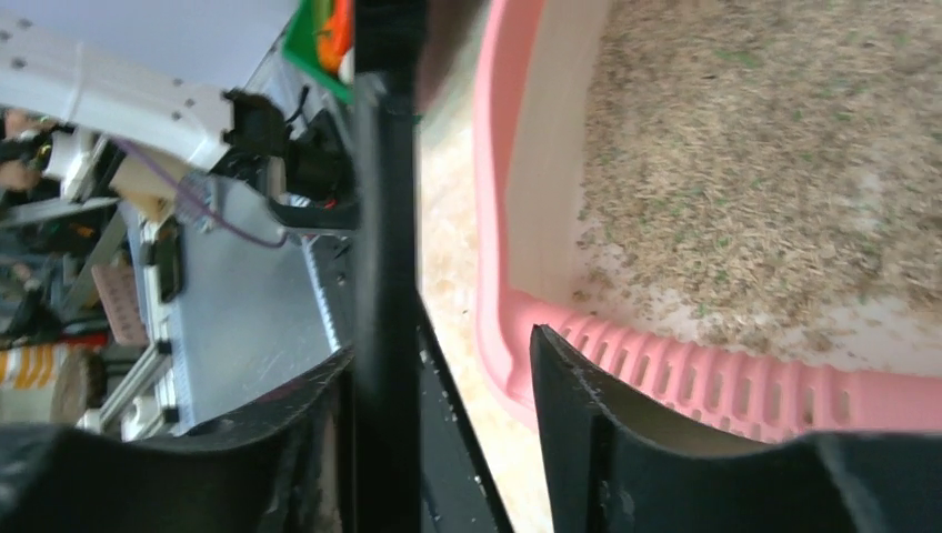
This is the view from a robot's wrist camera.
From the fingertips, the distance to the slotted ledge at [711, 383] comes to 5.8 inches.
